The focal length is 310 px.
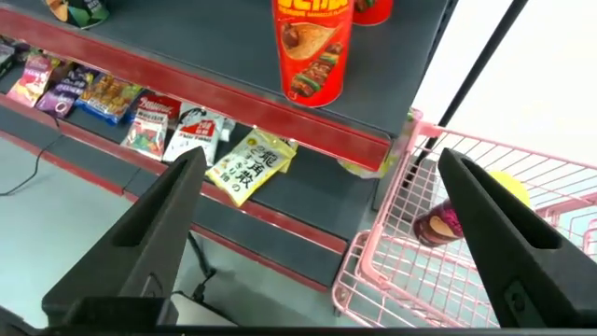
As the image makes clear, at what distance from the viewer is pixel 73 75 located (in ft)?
3.060

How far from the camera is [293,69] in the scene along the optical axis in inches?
10.73

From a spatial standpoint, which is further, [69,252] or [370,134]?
[69,252]

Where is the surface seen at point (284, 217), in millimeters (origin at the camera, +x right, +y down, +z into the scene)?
(-25, 114, 721)

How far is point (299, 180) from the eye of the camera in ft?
2.478

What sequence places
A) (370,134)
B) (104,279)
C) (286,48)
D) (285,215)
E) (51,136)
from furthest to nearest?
(51,136)
(285,215)
(370,134)
(286,48)
(104,279)

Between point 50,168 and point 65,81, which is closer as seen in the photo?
point 65,81

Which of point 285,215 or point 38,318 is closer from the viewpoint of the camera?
point 285,215

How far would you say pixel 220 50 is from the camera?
37.2 cm

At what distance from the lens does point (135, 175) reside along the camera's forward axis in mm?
1248

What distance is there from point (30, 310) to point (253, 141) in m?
1.135

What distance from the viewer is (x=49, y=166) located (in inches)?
55.35

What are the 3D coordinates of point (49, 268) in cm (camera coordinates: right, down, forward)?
(-97.8, 39.3, 122.2)

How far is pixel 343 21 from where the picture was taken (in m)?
0.234

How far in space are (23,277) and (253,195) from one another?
1139mm

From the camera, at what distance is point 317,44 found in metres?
0.245

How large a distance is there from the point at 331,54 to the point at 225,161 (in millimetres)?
546

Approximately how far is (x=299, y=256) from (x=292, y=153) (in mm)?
450

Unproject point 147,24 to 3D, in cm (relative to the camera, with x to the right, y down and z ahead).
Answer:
(-19.5, -19.1, 40.2)

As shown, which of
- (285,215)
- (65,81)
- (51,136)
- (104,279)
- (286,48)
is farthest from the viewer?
(51,136)

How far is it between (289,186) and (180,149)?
11.61 inches

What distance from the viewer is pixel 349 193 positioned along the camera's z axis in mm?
736

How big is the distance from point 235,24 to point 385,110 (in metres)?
0.228
